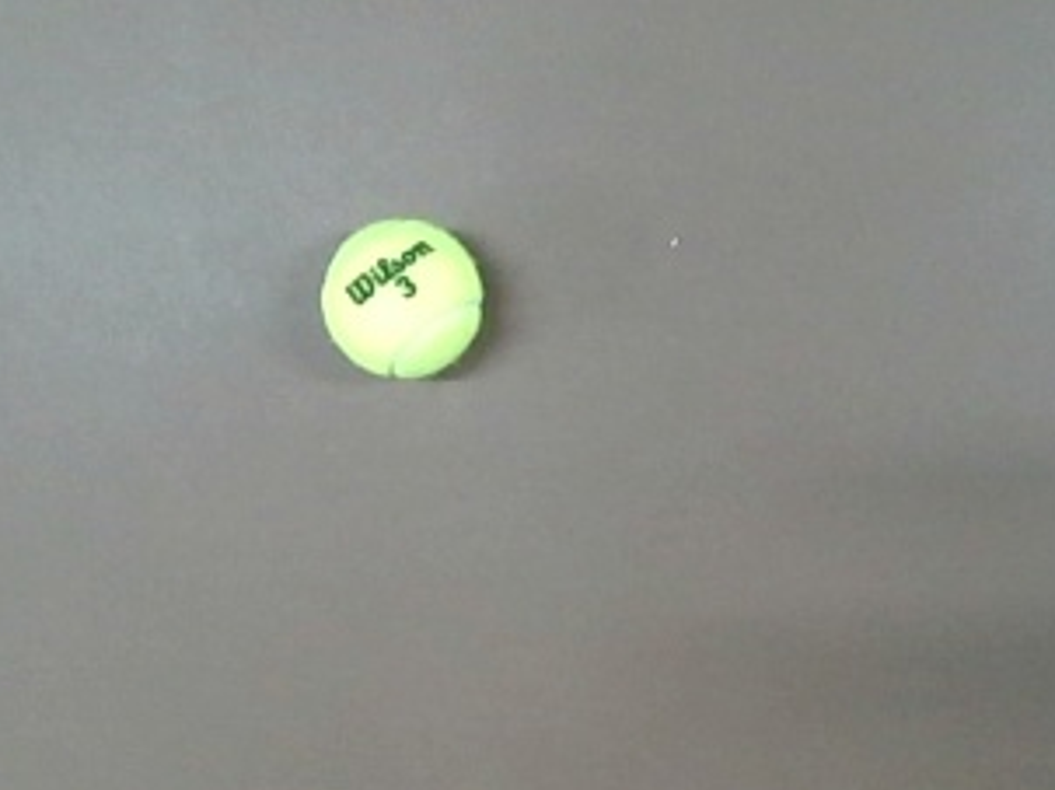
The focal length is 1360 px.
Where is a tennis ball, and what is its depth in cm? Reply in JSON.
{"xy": [403, 291], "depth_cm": 56.0}
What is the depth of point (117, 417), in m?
0.63
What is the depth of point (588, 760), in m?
0.64
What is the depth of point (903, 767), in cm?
63.5
